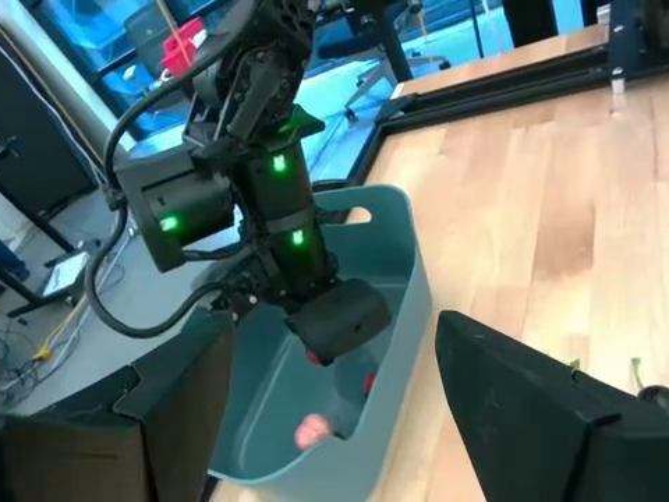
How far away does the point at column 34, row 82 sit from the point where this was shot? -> approximately 364.0 cm
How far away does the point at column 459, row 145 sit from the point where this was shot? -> approximately 63.2 cm
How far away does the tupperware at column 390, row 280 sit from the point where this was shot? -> approximately 49.5 cm
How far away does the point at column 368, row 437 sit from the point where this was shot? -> approximately 32.1 cm
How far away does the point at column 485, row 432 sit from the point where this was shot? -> approximately 8.5 cm
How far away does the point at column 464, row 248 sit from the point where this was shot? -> approximately 49.1 cm
